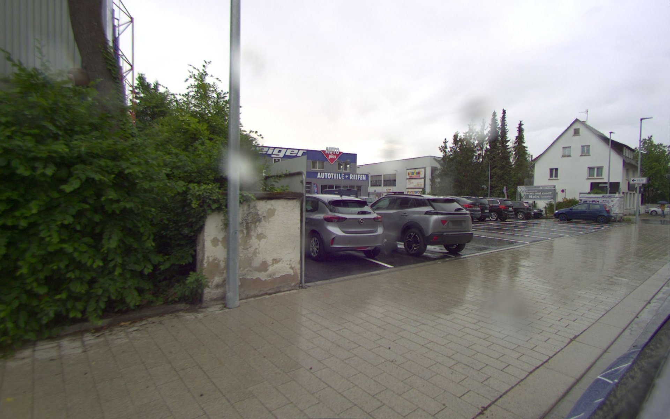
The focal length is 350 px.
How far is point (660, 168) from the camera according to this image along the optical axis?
2057 inches

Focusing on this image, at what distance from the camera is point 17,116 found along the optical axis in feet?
11.4

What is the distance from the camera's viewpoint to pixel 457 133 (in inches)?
2431

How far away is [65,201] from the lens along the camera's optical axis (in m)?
3.25

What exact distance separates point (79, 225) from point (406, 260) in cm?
629

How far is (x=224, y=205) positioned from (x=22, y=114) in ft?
6.86

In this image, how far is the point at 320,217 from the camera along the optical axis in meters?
7.57

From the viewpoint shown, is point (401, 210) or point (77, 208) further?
point (401, 210)

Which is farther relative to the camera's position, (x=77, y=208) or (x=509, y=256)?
(x=509, y=256)

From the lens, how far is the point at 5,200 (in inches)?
118

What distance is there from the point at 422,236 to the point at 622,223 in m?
23.7

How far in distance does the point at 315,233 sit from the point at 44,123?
17.0 ft

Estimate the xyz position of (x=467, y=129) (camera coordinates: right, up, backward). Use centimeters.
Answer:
(2377, 1264, -6000)

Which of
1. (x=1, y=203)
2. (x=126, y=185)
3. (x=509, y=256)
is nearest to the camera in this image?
(x=1, y=203)

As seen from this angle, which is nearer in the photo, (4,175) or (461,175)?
(4,175)

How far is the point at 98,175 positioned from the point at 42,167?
0.47 metres

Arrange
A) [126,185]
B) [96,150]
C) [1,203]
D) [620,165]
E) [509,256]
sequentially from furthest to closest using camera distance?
1. [620,165]
2. [509,256]
3. [126,185]
4. [96,150]
5. [1,203]

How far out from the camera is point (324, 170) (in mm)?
53565

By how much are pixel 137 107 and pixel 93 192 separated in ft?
3.78

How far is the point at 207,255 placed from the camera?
4388 millimetres

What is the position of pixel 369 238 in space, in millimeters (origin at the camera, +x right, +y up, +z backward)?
(862, -689, -7588)

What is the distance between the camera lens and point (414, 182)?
3119 inches

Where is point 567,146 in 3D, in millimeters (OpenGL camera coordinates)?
(31227, 7520, -45574)
